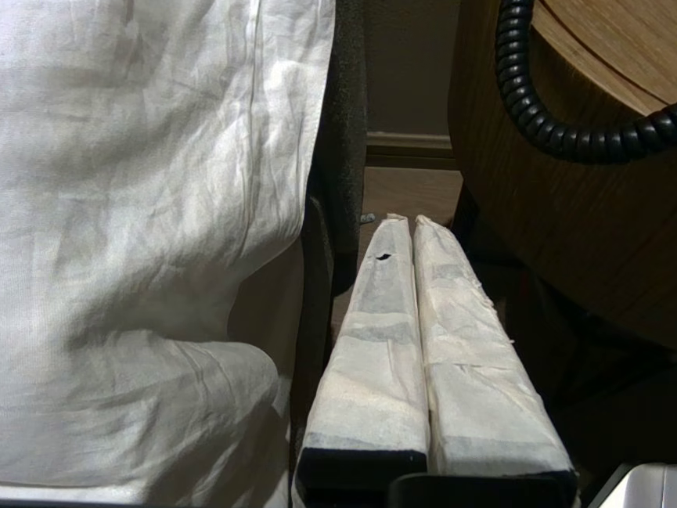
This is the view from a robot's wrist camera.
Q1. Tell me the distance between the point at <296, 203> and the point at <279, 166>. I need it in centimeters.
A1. I'd say 2.0 cm.

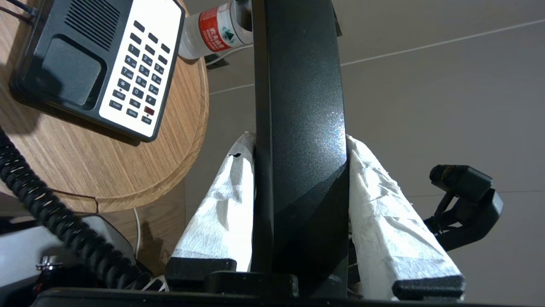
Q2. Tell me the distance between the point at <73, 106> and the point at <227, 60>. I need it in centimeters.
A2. I'd say 74.5 cm.

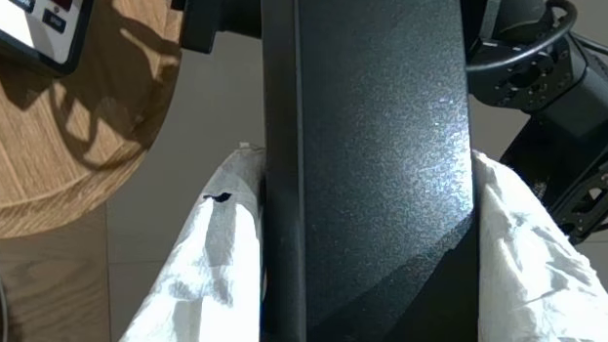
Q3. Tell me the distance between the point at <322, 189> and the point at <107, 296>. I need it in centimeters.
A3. I'd say 125.4 cm.

